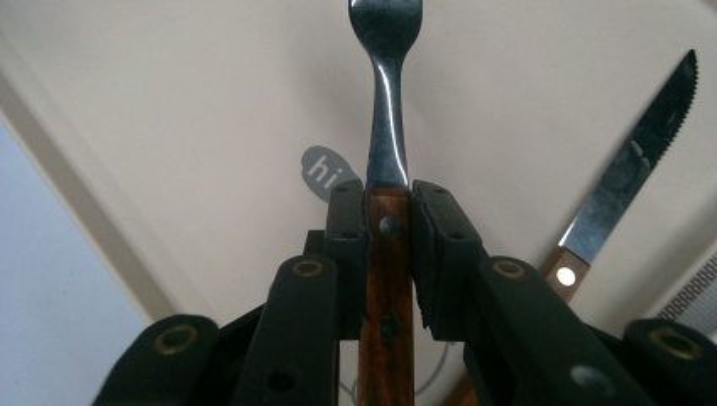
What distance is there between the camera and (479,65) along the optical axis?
157mm

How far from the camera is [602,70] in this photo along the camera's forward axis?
0.153 meters

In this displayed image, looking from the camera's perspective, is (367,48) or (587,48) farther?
(587,48)

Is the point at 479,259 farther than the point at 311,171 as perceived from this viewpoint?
No

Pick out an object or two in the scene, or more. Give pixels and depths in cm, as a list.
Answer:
- serrated knife (631, 178): 14.1 cm
- fork (386, 102): 9.7 cm

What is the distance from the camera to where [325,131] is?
0.503ft

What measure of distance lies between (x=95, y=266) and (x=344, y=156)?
110mm

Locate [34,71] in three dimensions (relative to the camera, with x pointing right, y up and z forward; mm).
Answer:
(-147, 59, 166)

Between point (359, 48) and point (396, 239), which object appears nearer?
point (396, 239)

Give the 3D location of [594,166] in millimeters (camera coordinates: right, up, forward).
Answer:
(94, 14, 145)

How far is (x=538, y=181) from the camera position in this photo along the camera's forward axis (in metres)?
0.144

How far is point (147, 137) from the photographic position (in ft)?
0.512

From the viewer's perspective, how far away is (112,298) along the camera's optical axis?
0.476ft

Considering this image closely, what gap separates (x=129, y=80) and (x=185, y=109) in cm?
3.1

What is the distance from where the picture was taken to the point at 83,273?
148mm

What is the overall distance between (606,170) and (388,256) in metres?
0.106

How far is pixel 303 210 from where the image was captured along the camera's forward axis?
0.480 ft

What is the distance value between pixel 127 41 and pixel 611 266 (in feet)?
0.735
